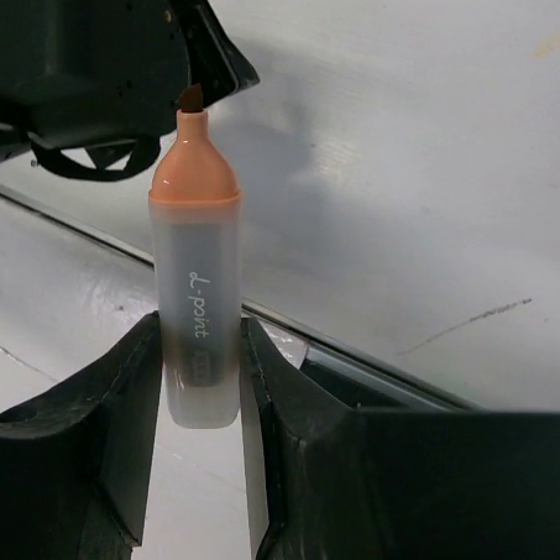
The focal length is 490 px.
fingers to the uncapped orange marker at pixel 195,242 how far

3.8 cm

